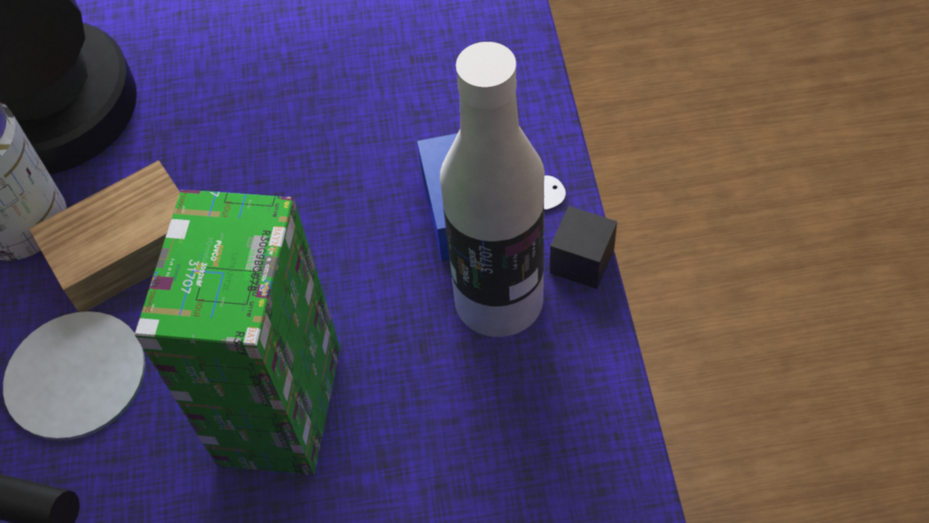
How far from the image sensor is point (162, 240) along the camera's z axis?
766 mm

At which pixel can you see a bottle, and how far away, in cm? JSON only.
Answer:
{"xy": [493, 200], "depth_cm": 61.9}

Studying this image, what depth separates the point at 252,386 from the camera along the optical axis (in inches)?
23.43

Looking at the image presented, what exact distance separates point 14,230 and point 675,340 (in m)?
1.215

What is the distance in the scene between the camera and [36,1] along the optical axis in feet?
2.379

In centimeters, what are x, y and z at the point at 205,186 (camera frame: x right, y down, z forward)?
(-19.0, -5.5, 82.3)

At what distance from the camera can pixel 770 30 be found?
2127 millimetres

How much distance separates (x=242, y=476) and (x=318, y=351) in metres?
0.095

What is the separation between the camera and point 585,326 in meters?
0.744

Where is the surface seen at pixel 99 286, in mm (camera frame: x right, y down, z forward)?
(-247, 17, 761)

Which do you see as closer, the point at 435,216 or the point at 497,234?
the point at 497,234

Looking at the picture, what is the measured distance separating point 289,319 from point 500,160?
14.3 centimetres

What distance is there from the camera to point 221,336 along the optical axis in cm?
55.7

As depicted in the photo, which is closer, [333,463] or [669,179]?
[333,463]

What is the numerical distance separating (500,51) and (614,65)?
1.577 meters

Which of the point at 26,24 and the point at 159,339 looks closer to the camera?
the point at 159,339

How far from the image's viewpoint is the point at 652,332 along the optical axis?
1.797 metres

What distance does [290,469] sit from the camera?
2.277 ft
